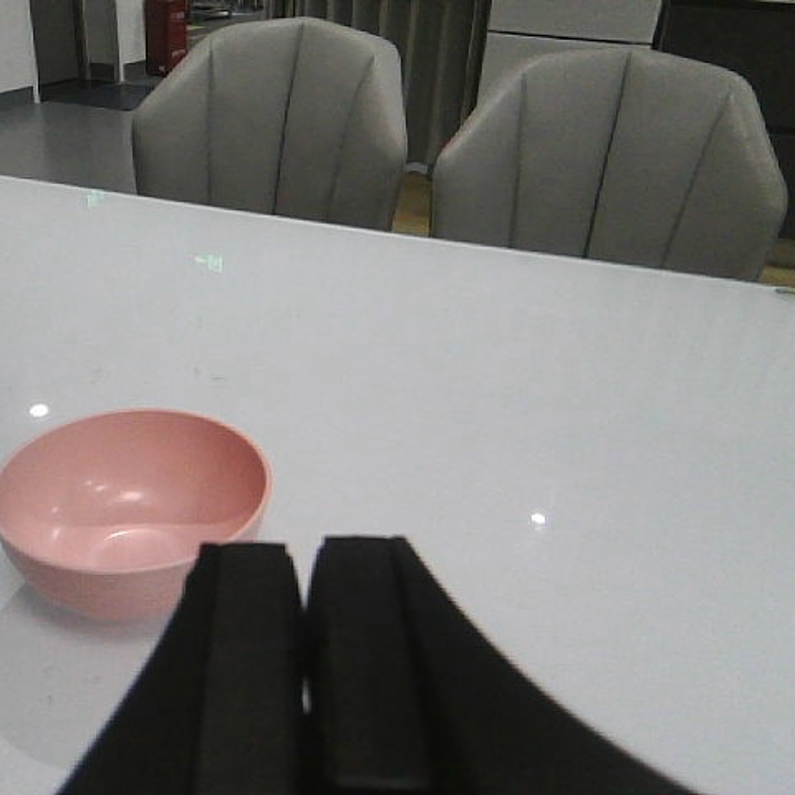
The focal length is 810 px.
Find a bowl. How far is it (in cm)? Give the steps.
Position in the image: (128, 507)
Endpoints: (30, 586), (219, 421)
Size in pixels = sqrt((219 - 30)**2 + (586 - 421)**2) = 251 px
Physical size ~ 13.1 cm
Distance = focal length * physical size / size in pixels = 810 * 13.1 / 251 = 42.3 cm
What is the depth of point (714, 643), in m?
0.396
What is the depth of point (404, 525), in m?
0.466
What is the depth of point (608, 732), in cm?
35.0
